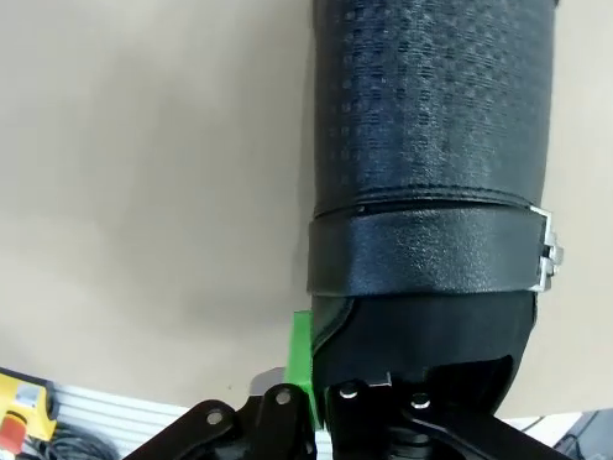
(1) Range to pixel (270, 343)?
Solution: 9.5 inches.
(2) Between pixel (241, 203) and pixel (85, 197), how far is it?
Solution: 2.8 inches.
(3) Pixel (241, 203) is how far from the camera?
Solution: 7.5 inches.
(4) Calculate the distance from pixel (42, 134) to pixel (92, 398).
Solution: 17.6 inches.
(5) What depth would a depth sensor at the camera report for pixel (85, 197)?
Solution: 7.2 inches.
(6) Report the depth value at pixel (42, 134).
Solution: 6.5 inches.
